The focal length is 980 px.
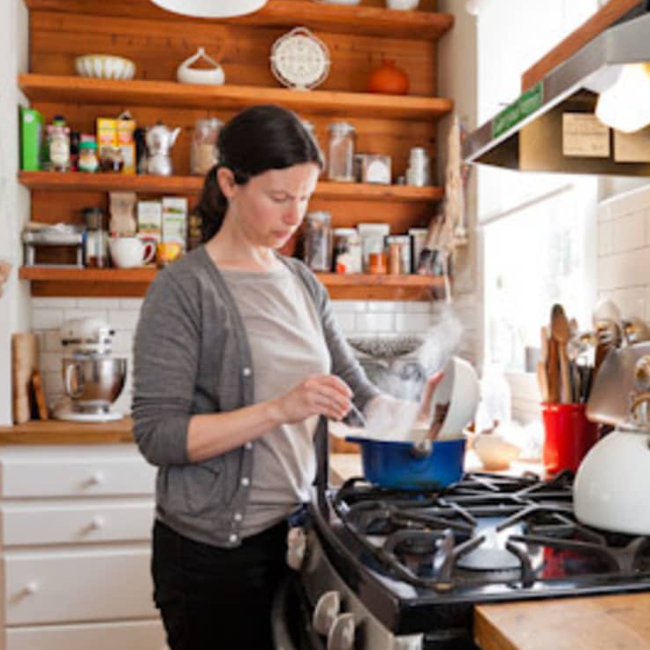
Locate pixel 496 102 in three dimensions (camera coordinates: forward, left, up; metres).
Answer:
(3.18, -0.56, 0.72)

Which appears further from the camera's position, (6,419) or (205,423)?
(6,419)

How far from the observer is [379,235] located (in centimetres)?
365

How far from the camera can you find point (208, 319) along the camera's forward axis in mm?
1598

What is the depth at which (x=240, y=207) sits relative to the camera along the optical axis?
1666mm

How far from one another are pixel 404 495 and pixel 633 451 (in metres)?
0.48

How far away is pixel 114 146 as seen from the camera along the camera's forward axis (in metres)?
3.53

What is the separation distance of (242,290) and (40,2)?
2.31 metres

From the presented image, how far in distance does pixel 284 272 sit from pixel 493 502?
55 cm

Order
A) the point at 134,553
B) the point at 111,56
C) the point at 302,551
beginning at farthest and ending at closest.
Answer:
the point at 111,56 → the point at 134,553 → the point at 302,551

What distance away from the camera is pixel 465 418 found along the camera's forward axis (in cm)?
154

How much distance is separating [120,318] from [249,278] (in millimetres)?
2053

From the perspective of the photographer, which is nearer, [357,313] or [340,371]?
[340,371]

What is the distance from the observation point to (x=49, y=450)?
9.80 ft

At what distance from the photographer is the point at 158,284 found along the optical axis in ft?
5.29

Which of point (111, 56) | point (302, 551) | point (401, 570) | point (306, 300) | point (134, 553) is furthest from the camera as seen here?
point (111, 56)

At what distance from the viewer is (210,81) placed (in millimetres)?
3508

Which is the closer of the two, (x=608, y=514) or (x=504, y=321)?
(x=608, y=514)

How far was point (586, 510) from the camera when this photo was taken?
4.13ft

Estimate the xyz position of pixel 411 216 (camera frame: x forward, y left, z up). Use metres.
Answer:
(3.82, -0.34, 0.42)

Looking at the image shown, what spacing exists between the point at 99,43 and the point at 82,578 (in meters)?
1.89

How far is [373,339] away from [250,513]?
207cm

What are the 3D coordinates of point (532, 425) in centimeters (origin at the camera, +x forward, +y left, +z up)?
(264, -57, -28)
